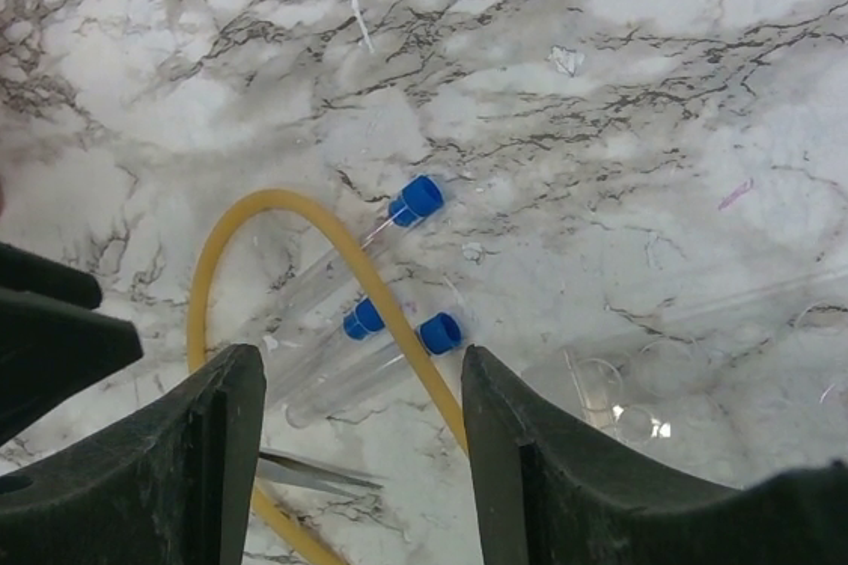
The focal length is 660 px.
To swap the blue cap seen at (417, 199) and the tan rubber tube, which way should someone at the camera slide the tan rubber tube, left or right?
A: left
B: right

B

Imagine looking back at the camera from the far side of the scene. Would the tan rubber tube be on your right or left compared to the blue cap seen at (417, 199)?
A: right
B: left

A

